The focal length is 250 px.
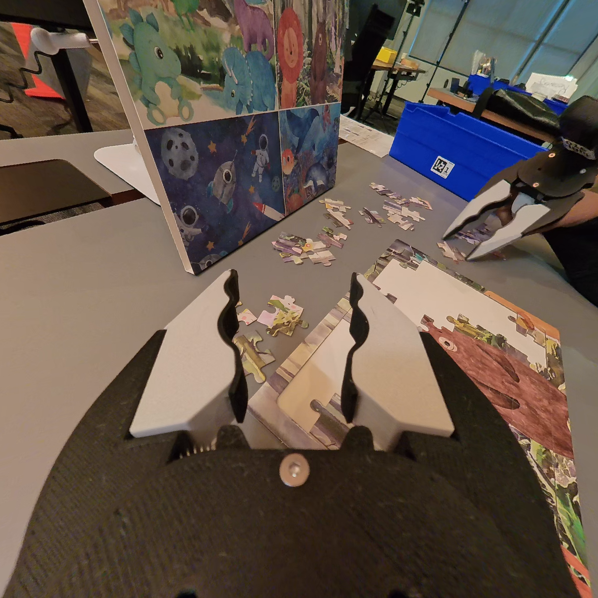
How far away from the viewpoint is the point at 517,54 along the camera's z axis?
4285 millimetres

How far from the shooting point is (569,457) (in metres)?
0.193

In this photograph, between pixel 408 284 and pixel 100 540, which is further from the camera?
pixel 408 284

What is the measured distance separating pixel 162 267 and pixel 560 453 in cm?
35.9

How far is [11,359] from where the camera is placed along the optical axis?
0.502 ft

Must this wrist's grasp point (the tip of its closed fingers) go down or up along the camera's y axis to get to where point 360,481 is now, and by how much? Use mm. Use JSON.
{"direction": "down", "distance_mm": 50}

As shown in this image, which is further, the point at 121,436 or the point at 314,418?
the point at 314,418

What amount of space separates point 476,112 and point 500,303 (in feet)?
5.019

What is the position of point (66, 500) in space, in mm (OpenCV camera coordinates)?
(-45, 39, 49)

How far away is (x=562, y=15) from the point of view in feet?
12.912

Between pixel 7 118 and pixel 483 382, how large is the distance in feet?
9.151

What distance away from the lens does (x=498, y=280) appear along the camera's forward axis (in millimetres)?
343

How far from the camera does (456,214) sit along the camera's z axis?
0.464m

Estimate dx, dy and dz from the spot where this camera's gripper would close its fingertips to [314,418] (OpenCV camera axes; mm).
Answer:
(10, 96, 18)

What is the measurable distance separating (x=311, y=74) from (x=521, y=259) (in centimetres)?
40.9

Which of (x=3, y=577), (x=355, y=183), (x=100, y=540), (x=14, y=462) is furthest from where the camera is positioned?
(x=355, y=183)

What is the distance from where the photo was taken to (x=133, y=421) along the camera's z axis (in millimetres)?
62

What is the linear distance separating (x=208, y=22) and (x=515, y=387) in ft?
1.227

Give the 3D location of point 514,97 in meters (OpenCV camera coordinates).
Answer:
(1.043, -0.970, 1.211)

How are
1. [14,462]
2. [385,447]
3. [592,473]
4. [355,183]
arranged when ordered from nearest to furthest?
[385,447], [14,462], [592,473], [355,183]

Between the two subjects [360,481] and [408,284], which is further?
[408,284]

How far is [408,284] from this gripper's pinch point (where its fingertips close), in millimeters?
189

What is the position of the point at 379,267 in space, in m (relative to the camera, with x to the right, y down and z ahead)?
(0.097, -0.038, 0.301)

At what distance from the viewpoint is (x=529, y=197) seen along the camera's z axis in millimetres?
338

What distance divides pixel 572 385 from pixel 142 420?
361mm

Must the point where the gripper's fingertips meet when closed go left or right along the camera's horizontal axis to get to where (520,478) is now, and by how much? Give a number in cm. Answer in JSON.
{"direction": "right", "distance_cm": 4.6}

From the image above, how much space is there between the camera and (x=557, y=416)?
0.710ft
